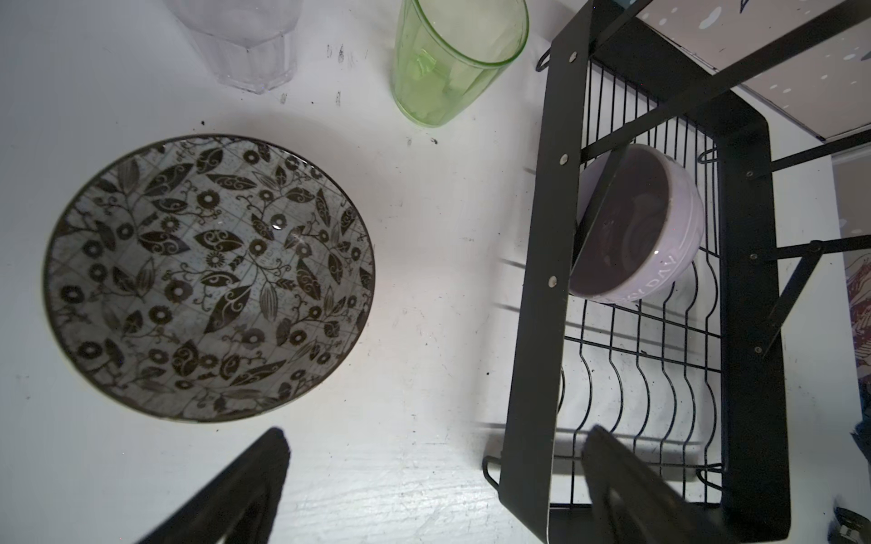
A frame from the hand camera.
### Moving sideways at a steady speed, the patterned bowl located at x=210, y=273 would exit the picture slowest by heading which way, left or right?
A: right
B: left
A

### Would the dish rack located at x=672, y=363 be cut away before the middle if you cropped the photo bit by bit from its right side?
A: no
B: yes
B

